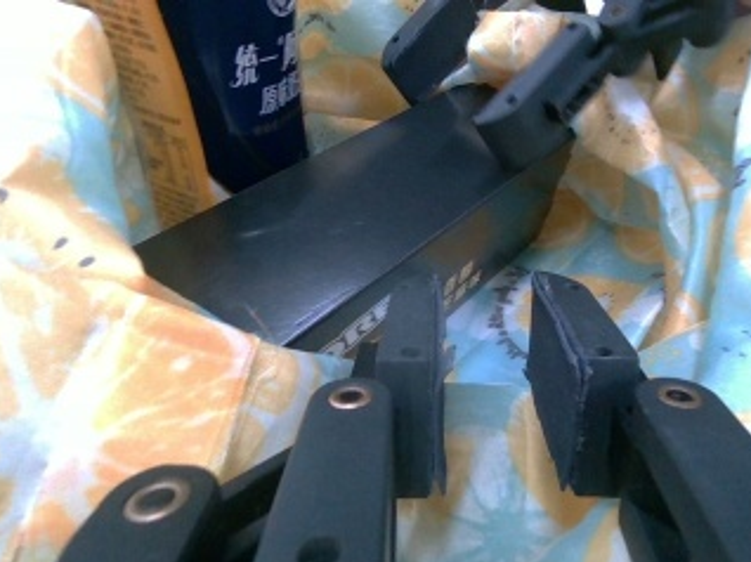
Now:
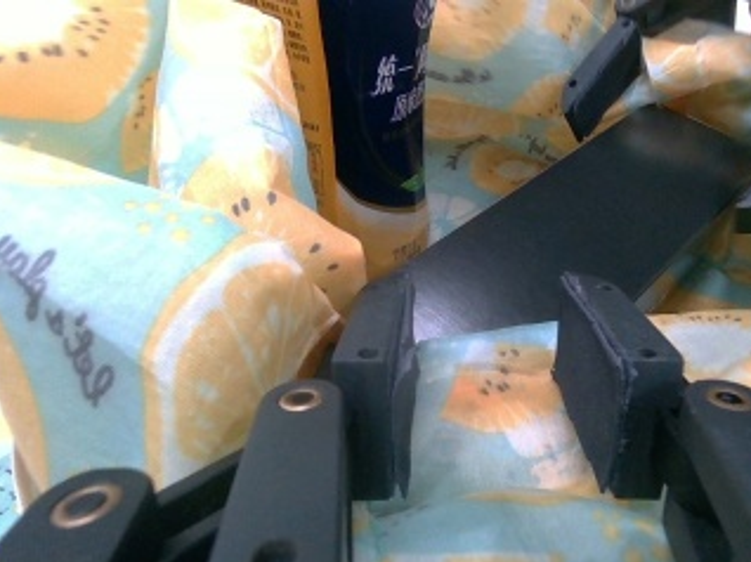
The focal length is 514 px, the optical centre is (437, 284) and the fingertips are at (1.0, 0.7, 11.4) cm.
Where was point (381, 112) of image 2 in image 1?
[247, 104]
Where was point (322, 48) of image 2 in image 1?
[167, 37]
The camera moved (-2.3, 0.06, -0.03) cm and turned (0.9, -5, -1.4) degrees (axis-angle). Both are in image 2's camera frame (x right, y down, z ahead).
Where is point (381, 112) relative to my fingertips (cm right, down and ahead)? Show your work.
Match in image 1: (247, 104)
Lens distortion: small
Without the rotation = (247, 104) rotated by (-0.9, 5, 1.4) degrees = (302, 114)
Disparity in x = 302 - 381 = -79 px
Pixels from centre = 302 - 437 = -135 px
Depth = (focal length * move right - pixels from centre * move ahead) / disparity = (514 * (-2.3) - (-135) * (-0.03)) / (-79) = (-1182.2 - 4.05) / (-79) = -1186.25 / (-79) = 15.0 cm
Right of the camera = (x - centre x) * depth / focal length = (381 - 437) * 15.0 / 514 = -1.6 cm
Down from the camera = (y - centre y) * depth / focal length = (112 - 284) * 15.0 / 514 = -5.0 cm
Offset = (right, down, depth) - fingertips = (-1.6, -5.0, 15.0) - (1.0, 0.7, 11.4) = (-2.6, -5.7, 3.6) cm
Between the fingers? no
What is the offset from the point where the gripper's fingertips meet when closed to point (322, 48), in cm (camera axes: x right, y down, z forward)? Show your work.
Match in image 1: (167, 37)
Lens distortion: small
Without the rotation = (167, 37) rotated by (-0.9, 5, 1.4) degrees = (229, 51)
Disparity in x = 229 - 322 = -93 px
Pixels from centre = 229 - 437 = -208 px
Depth = (focal length * move right - pixels from centre * move ahead) / disparity = (514 * (-2.3) - (-208) * (-0.03)) / (-93) = (-1182.2 - 6.24) / (-93) = -1188.44 / (-93) = 12.8 cm
Right of the camera = (x - centre x) * depth / focal length = (322 - 437) * 12.8 / 514 = -2.9 cm
Down from the camera = (y - centre y) * depth / focal length = (48 - 284) * 12.8 / 514 = -5.9 cm
Offset = (right, down, depth) - fingertips = (-2.9, -5.9, 12.8) - (1.0, 0.7, 11.4) = (-3.9, -6.6, 1.4) cm
Between the fingers? no
